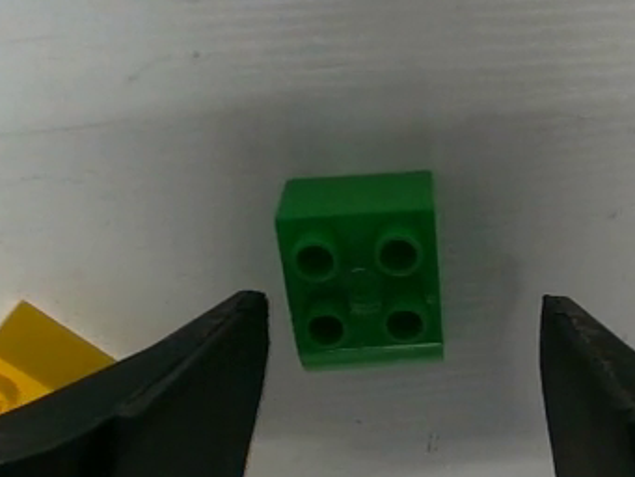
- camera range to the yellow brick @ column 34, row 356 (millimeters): 163
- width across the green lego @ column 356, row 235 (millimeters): 31
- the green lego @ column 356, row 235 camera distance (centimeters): 14
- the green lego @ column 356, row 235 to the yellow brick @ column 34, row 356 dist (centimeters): 8
